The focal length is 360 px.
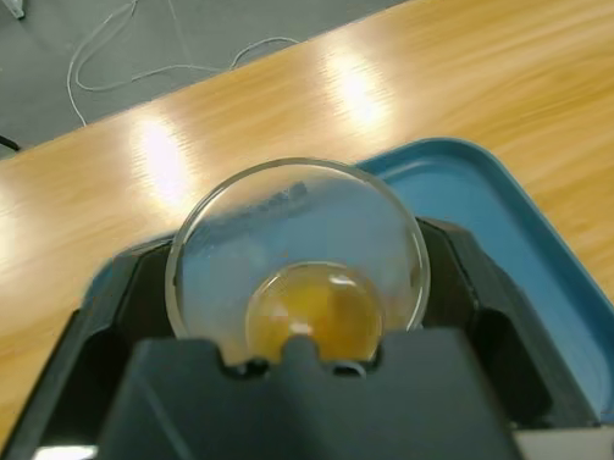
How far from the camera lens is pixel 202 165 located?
24.5 centimetres

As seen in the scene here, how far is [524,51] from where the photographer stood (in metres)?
0.26

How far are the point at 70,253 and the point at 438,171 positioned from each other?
0.23 m

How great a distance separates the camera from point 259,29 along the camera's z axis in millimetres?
1611

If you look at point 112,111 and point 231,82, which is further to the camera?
point 112,111

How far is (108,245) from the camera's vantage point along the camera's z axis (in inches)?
8.76

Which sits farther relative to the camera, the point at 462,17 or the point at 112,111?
the point at 112,111

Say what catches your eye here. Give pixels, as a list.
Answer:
- clear glass (298,256)

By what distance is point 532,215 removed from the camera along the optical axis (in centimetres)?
18.3

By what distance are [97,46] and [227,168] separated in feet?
6.33

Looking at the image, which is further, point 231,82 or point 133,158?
point 231,82

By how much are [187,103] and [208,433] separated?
27.4 centimetres

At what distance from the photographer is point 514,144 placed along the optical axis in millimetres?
220

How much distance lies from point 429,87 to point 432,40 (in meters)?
0.05

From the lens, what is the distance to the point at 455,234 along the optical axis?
0.09 m

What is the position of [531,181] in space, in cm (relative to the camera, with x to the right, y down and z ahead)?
(12.4, -2.6, 20.6)

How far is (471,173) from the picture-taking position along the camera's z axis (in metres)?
0.21

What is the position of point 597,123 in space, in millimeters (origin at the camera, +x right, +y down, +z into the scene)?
(169, -61, 219)
